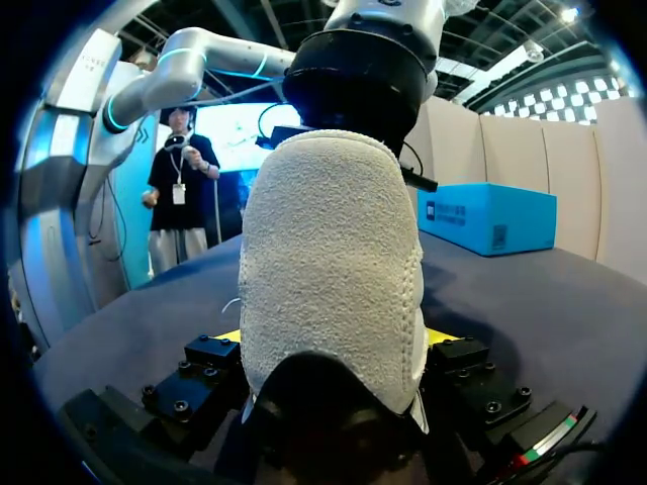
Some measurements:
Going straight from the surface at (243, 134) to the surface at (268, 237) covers 192.9cm.
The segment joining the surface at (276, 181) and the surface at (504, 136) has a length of 254.2cm.
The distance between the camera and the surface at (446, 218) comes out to 48.6cm.
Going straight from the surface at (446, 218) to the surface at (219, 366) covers 54.3cm.
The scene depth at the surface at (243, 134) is 152.1cm.
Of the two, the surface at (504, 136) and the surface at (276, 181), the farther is the surface at (504, 136).
